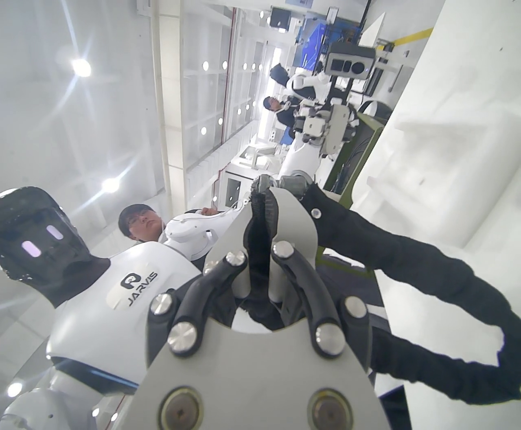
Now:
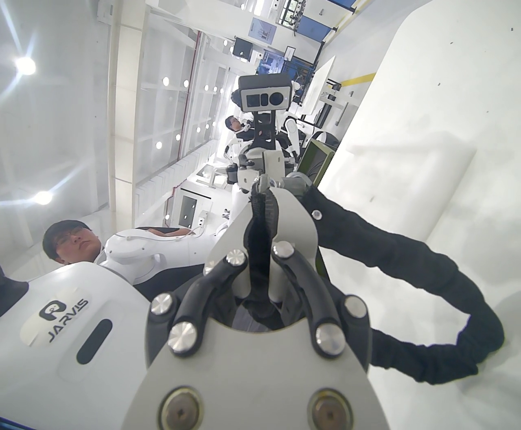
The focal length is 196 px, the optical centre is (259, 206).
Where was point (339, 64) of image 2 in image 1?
[391, 20]
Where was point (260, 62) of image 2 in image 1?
[300, 30]
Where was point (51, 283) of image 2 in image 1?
[128, 259]
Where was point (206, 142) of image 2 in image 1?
[247, 124]
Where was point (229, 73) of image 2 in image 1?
[267, 47]
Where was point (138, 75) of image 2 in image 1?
[180, 63]
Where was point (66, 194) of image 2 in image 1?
[130, 181]
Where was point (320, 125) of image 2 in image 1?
[371, 93]
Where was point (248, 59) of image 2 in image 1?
[286, 28]
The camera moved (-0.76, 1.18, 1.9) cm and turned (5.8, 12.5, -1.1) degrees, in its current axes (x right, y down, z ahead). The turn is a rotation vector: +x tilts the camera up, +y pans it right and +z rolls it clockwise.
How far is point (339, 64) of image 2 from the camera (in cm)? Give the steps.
Match in image 1: (391, 20)
Lens distortion: too large to triangulate
Depth ≈ 348.3 cm
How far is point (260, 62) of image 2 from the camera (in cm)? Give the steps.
Match in image 1: (300, 30)
Lens distortion: too large to triangulate
Depth ≈ 482.8 cm
